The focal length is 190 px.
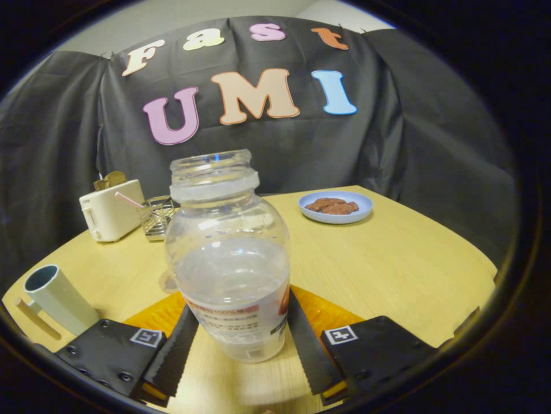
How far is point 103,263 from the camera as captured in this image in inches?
10.40

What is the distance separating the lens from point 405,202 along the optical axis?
0.739 meters

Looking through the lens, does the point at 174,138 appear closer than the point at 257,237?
No

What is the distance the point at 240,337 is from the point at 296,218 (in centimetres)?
36.6

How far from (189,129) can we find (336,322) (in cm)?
90.0

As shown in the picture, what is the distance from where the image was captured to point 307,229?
383 millimetres

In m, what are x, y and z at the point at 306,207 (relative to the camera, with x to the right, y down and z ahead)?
(0.077, 0.002, 0.468)

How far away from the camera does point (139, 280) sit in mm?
223

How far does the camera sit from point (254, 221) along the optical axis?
8.3 cm

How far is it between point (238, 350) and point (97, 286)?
0.302 m

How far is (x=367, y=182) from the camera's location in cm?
76.1

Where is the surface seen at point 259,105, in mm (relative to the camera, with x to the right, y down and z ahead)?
(-51, -494, 691)

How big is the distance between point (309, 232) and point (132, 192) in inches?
20.74

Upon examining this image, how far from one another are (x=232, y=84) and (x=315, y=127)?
425 millimetres

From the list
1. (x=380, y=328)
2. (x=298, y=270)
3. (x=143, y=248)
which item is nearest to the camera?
(x=380, y=328)

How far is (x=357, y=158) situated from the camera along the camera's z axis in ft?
2.360

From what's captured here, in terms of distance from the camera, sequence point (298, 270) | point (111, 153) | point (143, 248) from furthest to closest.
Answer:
point (111, 153) → point (143, 248) → point (298, 270)

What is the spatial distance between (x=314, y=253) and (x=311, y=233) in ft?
0.238

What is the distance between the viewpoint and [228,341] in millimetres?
89

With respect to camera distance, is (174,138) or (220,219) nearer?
(220,219)

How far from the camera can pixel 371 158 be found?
2.364 feet

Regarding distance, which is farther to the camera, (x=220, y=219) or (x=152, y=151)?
(x=152, y=151)

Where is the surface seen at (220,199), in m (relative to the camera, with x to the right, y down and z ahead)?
(-0.023, -0.004, 0.076)
